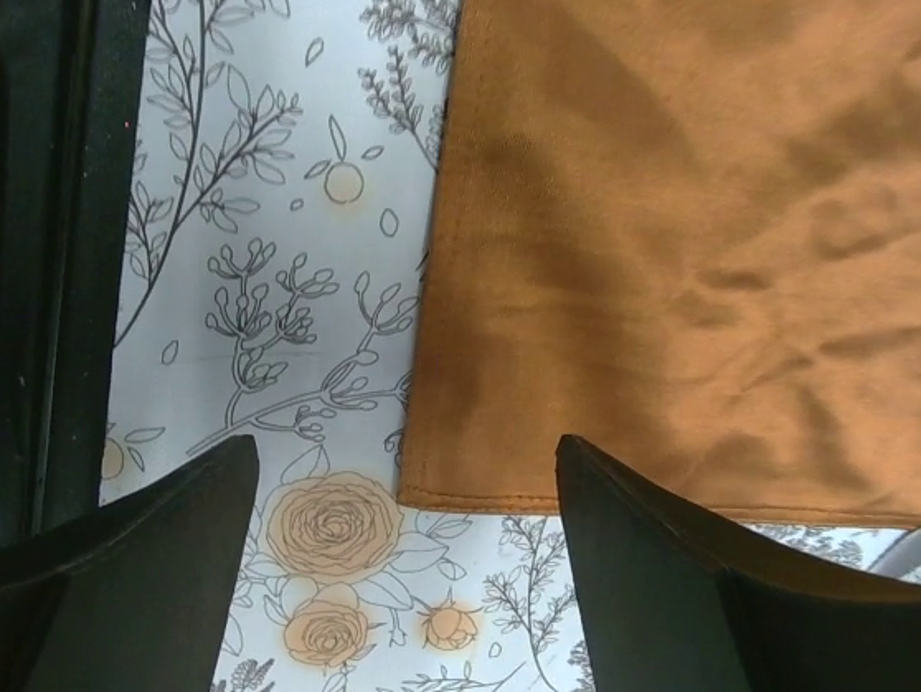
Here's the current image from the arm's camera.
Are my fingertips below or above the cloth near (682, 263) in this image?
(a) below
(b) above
a

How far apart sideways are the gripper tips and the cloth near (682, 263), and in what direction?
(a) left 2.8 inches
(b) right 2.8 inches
b

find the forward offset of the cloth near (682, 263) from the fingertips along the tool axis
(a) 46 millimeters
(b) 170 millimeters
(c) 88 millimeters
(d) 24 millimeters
a

